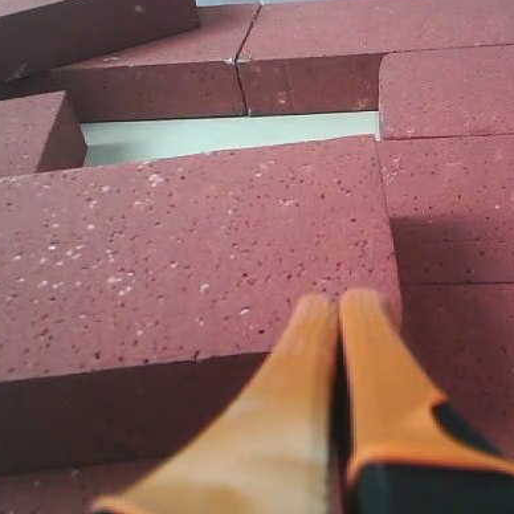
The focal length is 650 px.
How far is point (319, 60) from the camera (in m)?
0.50
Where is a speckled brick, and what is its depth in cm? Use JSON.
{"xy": [77, 285], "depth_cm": 24.1}
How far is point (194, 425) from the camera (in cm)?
22.9
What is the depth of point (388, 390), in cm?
8.4
